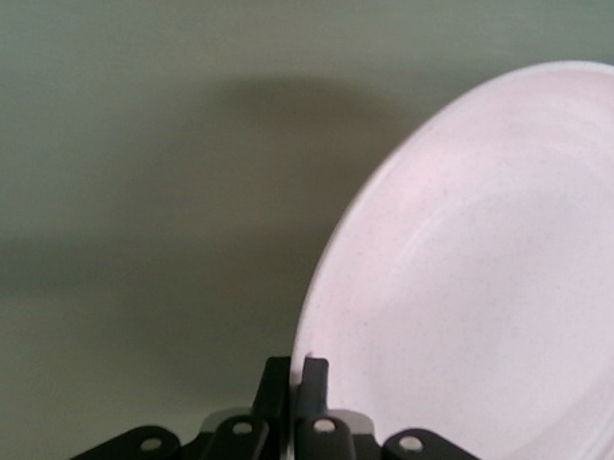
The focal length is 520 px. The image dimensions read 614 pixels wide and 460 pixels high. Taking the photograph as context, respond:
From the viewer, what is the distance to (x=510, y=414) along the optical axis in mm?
201

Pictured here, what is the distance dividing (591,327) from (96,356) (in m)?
0.258

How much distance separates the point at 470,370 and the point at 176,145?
0.597ft

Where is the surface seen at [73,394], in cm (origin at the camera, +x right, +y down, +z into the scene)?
(-13.6, 9.6, 31.3)

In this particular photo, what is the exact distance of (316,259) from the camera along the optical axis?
0.312 metres

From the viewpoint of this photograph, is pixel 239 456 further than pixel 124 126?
No

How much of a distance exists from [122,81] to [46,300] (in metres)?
0.126

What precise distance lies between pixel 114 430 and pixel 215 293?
108 mm

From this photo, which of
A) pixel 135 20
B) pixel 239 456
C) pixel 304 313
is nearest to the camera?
pixel 239 456

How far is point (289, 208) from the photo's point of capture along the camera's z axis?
29.9cm

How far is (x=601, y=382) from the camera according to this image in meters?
0.208

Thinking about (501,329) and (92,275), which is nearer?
(501,329)

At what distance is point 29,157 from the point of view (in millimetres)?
265

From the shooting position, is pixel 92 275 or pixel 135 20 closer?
pixel 135 20

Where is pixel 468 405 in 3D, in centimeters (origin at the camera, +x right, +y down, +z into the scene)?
(6.1, 6.5, 19.5)

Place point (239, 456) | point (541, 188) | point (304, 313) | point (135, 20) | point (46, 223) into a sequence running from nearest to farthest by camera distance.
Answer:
point (239, 456) → point (304, 313) → point (541, 188) → point (135, 20) → point (46, 223)

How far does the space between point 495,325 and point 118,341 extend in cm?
21.6

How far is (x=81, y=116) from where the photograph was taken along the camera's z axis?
26.3 cm

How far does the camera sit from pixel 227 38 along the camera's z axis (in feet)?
0.862

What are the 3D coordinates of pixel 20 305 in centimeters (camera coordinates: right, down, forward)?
(-15.5, 4.1, 28.9)

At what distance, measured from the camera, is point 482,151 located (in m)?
0.162

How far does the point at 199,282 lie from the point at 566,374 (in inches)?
7.65

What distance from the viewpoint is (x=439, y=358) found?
0.185m
